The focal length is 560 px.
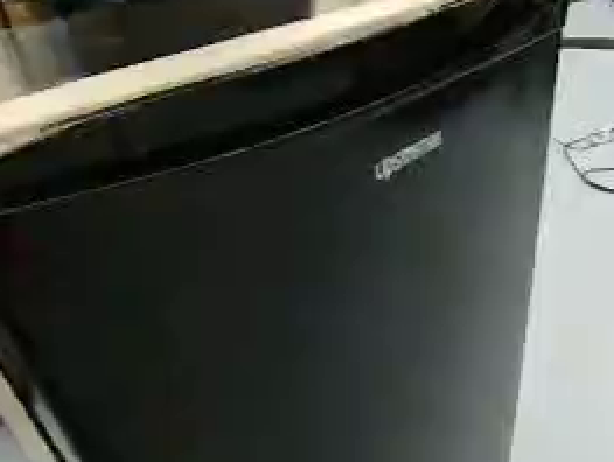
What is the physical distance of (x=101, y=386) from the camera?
0.709ft

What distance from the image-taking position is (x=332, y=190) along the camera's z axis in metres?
0.298

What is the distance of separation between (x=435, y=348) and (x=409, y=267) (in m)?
0.093

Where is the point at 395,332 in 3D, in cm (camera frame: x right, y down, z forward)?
(6.0, 6.8, 37.3)

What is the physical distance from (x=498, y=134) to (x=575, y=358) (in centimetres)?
100.1

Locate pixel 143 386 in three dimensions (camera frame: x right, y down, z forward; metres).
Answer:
(-0.068, 0.064, 0.230)

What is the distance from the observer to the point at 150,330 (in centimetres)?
22.9

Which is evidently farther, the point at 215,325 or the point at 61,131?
the point at 215,325

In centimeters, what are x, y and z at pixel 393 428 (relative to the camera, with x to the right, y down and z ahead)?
(6.5, 14.7, 39.8)

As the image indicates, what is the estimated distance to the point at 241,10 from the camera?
18.33 inches

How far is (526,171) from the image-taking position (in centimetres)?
48.7

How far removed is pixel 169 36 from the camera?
15.00 inches

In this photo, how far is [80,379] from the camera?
21.0cm

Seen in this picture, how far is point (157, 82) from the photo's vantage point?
0.842 ft

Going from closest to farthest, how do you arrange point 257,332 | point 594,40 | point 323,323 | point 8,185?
point 8,185
point 257,332
point 323,323
point 594,40

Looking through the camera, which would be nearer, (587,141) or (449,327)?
(449,327)

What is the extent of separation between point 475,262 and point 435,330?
0.068 m

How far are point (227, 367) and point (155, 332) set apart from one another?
1.84 inches

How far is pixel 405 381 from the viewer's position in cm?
39.8

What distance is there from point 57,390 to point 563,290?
1.527 metres

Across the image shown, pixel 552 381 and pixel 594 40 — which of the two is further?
pixel 594 40

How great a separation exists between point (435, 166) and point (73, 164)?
22.6 cm

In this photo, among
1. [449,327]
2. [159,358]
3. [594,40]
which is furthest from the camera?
[594,40]
